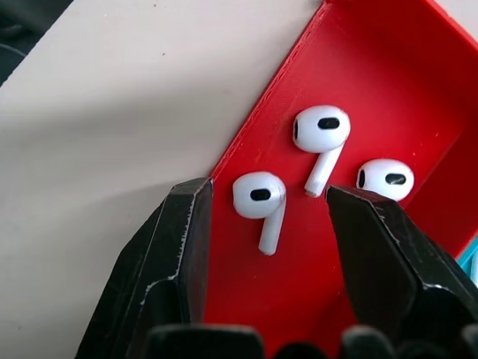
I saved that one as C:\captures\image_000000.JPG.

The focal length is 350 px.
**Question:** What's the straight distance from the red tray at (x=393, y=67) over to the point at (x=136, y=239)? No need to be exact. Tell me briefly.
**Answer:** Estimated: 10 cm.

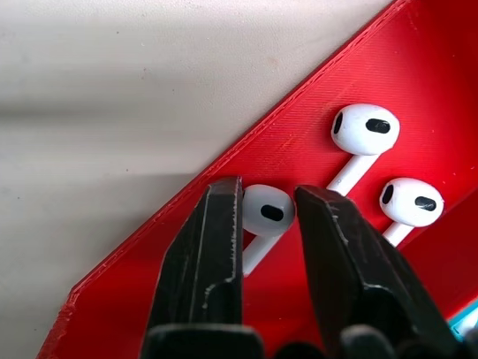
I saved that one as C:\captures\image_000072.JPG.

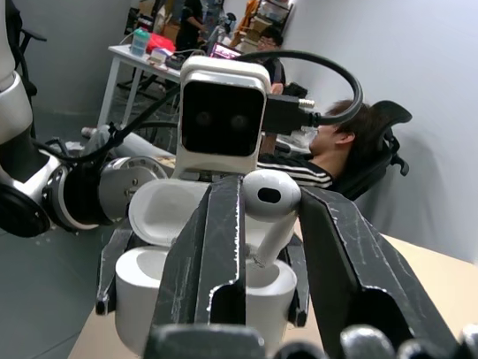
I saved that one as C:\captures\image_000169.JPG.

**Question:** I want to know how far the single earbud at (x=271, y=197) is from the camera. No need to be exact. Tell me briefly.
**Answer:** Somewhere near 10 cm.

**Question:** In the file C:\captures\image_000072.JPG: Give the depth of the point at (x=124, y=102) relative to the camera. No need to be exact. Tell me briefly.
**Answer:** 10 cm from the camera.

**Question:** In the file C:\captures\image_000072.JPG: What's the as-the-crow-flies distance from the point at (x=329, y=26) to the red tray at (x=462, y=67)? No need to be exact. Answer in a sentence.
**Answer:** That's roughly 4 cm.

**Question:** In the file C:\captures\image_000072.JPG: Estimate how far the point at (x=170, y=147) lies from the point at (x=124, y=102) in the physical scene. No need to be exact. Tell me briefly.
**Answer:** roughly 2 cm

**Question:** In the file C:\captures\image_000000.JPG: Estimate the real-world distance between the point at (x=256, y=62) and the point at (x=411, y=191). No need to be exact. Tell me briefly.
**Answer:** Roughly 8 cm.

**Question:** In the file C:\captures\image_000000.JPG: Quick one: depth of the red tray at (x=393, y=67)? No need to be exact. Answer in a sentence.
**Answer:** The red tray at (x=393, y=67) sits about 12 cm away.

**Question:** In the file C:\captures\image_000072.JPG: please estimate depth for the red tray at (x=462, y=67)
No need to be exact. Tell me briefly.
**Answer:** Looks like 10 cm.

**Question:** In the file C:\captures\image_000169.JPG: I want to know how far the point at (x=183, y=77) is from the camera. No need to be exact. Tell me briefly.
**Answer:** 17 cm from the camera.

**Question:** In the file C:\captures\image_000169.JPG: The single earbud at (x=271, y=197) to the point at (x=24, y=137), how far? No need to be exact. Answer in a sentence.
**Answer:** It's about 28 cm.

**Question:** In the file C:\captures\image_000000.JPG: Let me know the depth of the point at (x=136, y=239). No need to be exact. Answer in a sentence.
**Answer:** The depth is 7 cm.

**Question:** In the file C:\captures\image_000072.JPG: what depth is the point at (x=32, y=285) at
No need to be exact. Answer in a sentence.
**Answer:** I'd say 12 cm.

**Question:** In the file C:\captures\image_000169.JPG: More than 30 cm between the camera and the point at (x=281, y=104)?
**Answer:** Nope

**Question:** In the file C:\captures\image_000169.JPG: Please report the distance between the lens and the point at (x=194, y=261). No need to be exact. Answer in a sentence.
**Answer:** It's roughly 6 cm from the lens.

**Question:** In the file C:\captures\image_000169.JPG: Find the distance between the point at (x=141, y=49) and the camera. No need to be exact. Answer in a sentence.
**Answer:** The depth is 178 cm.

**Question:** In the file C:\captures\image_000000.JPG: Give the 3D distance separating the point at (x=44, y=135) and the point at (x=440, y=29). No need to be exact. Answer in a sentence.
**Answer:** That's roughly 12 cm.

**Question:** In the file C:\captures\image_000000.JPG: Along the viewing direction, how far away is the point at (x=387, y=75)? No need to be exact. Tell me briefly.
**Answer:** Estimated at 12 cm.

